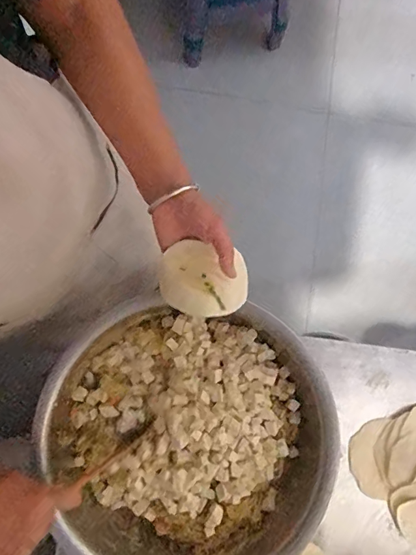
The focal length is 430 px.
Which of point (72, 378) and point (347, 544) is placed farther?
point (347, 544)

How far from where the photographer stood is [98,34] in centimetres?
39.2

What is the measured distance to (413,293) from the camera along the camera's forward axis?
4.937ft

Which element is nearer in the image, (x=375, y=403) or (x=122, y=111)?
(x=122, y=111)

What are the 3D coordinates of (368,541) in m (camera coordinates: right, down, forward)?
(0.252, 0.415, 0.673)

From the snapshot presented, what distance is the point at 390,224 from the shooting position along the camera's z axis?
4.994ft

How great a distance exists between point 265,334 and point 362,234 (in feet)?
3.558

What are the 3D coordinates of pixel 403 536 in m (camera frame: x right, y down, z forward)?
(0.308, 0.407, 0.675)

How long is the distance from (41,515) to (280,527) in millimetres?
311

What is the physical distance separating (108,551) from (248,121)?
5.150 ft

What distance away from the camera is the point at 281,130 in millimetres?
1725

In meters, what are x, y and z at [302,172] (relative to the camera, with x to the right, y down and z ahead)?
(0.369, -0.410, 1.677)

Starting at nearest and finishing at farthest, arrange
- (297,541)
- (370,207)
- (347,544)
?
1. (297,541)
2. (347,544)
3. (370,207)

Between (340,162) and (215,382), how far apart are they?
4.229 feet

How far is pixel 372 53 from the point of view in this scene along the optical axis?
5.762 feet

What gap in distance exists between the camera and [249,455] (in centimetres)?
58.0

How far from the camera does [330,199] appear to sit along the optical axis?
1.623 m

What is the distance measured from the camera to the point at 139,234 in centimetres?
74.1

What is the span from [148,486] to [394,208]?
1307 mm

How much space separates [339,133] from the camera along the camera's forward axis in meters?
1.675

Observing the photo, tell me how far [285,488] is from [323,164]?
4.377ft

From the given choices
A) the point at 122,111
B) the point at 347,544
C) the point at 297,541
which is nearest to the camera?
the point at 122,111

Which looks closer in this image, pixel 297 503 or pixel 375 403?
pixel 297 503
